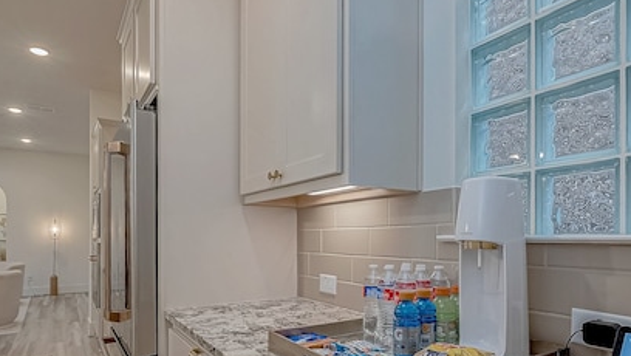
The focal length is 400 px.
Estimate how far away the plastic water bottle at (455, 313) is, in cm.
106.3
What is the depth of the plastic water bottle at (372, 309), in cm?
114.0
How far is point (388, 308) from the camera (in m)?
1.064
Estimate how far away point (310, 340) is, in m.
1.013
